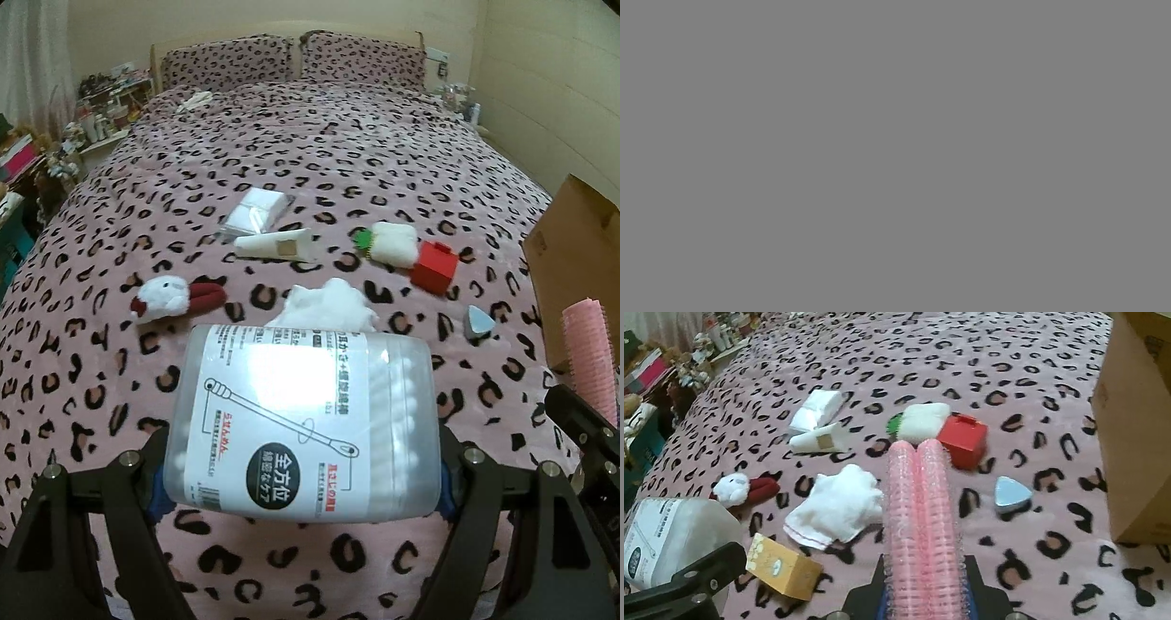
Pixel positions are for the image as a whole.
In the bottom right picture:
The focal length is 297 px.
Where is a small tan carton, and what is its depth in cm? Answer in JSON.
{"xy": [783, 570], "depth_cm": 27.0}
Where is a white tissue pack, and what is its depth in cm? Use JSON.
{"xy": [816, 407], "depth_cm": 47.4}
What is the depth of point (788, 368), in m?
0.707
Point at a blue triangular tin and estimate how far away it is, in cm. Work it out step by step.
Position in the image: (1011, 494)
Opposite edges: (1013, 479), (1013, 512)
Apparent size = 512 - 479 = 33 px
True size: about 3.7 cm
Distance from the camera = focal length * true size / apparent size = 297 * 3.7 / 33 = 33.3 cm
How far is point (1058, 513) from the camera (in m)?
0.309
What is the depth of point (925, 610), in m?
0.093
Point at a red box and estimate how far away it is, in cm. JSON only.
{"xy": [963, 440], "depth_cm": 34.7}
